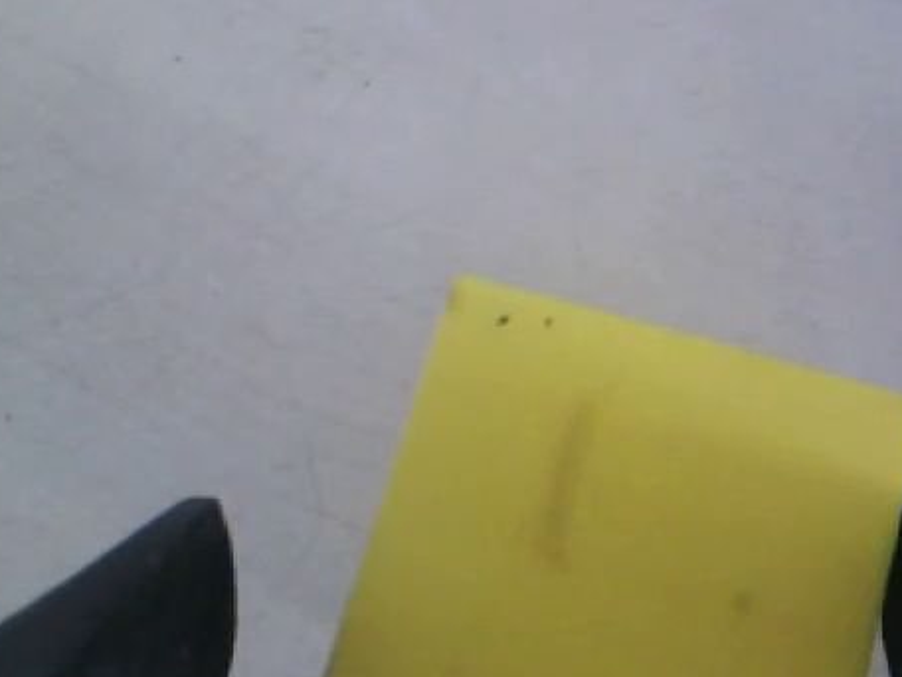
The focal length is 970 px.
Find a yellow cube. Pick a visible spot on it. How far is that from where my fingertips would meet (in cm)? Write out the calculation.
Where the fingertips would meet: at (563, 563), depth ≈ 12.0 cm
Yellow cube: at (614, 614), depth ≈ 11.0 cm
Forward = object depth - fingertip depth = 11.0 - 12.0 = -1.0 cm
Right of the fingertips ≈ 0.6 cm
Down from the fingertips ≈ 0.3 cm
Distance = √(forward² + right² + down²) = √((-1.0)² + 0.6² + 0.3²) = 1.2 cm
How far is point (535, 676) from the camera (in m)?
0.110
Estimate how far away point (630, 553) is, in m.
0.111
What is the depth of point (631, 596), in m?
0.110
